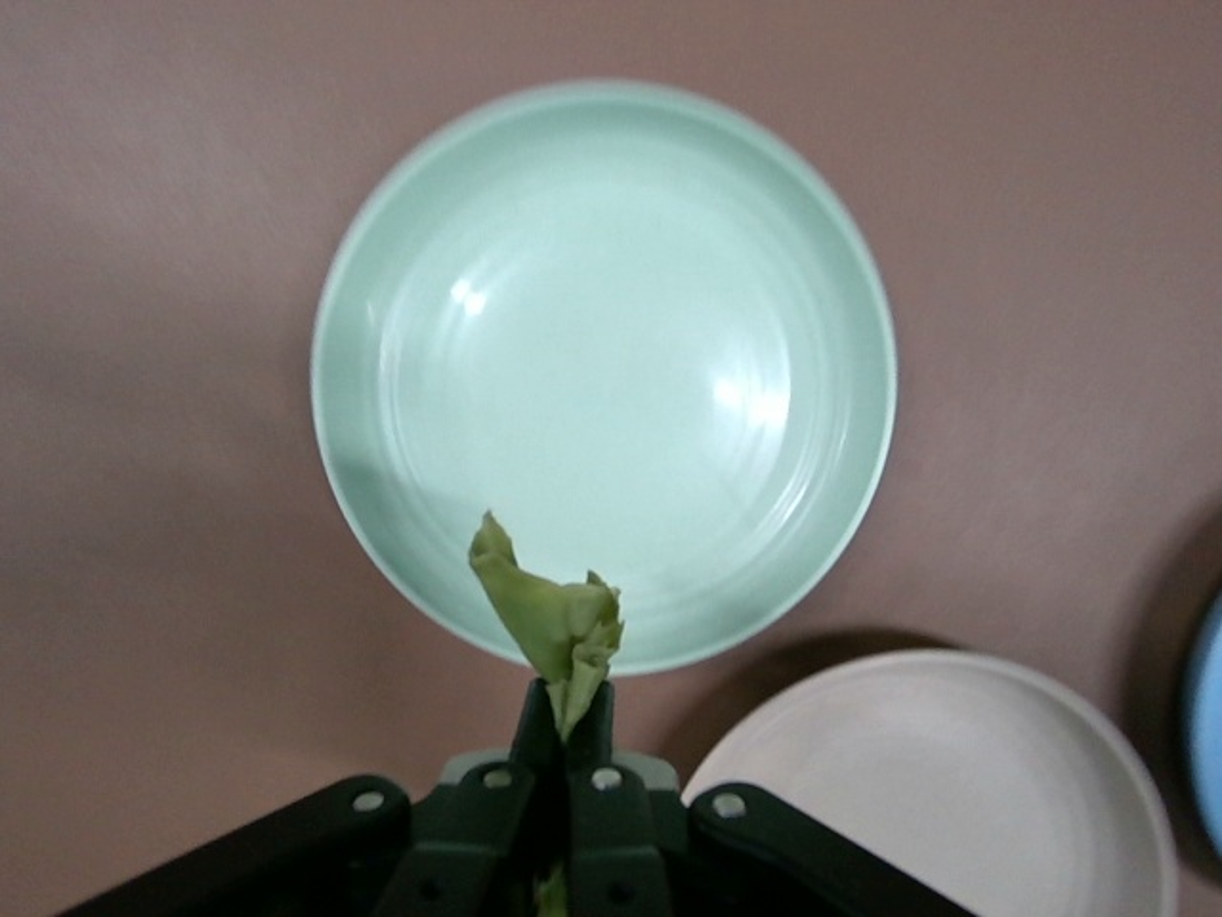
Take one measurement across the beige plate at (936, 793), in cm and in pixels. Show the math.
Real size ≈ 16.7 cm
Opposite edges: (772, 700), (1177, 861)
Size in the image = √((1177 - 772)² + (861 - 700)²) = 436 px
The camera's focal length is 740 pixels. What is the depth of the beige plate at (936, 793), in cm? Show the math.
Depth = focal length × real size / size in the image = 740 × 16.7 / 436 = 28.3 cm
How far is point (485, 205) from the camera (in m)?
0.255
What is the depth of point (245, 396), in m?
0.272
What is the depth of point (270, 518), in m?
0.276
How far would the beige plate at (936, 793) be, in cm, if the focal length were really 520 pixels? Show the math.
Depth = focal length × real size / size in the image = 520 × 16.7 / 436 = 19.9 cm
